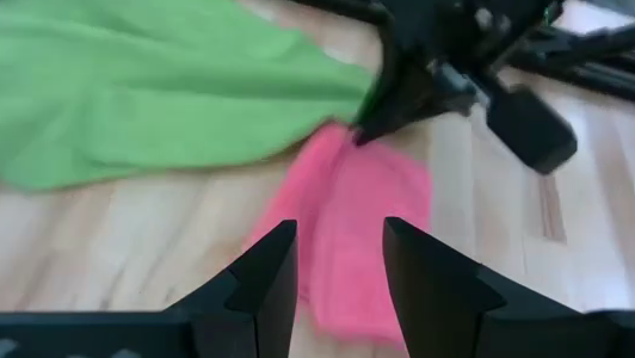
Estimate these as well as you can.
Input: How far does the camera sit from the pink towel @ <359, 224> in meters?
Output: 0.277 m.
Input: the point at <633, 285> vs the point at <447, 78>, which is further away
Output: The point at <633, 285>.
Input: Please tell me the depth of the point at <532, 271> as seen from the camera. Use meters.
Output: 0.324 m.
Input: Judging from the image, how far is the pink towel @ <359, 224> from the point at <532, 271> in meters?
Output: 0.160 m.
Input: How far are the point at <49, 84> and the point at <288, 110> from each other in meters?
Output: 0.190 m.
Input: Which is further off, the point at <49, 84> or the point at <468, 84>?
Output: The point at <49, 84>.
